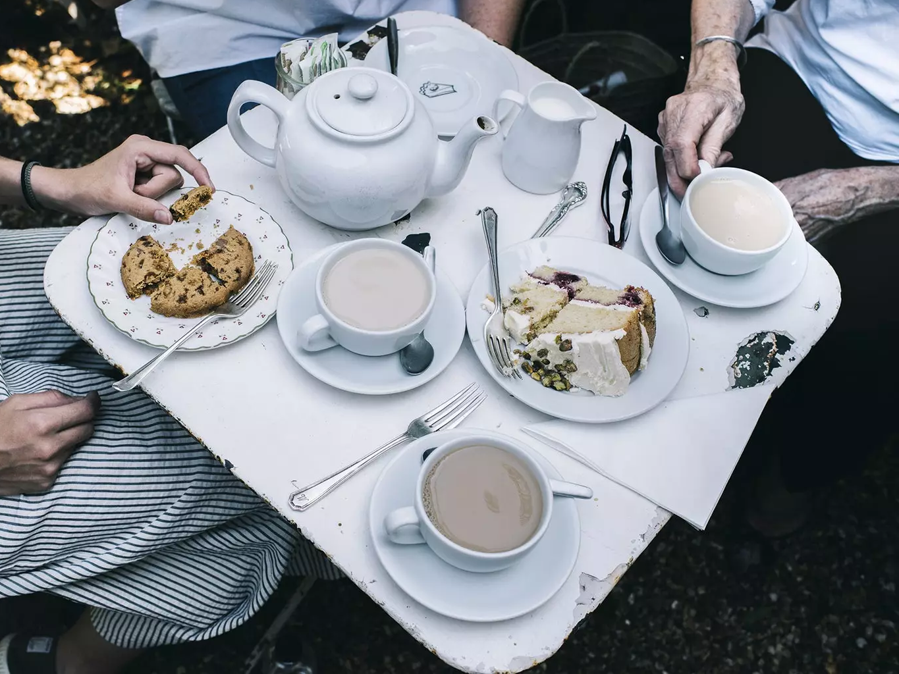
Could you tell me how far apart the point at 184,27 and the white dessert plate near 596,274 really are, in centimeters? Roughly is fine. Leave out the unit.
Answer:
64
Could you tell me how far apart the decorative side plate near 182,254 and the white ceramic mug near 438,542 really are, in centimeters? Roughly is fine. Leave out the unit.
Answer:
37
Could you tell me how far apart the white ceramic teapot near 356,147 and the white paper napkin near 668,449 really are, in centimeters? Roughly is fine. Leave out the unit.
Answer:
37
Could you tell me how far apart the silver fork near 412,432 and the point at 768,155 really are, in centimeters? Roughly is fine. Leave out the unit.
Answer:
66
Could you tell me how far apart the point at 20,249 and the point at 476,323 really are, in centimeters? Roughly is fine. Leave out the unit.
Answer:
52
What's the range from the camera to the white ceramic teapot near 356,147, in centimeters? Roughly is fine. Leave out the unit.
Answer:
92
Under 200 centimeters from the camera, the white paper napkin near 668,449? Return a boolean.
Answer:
True
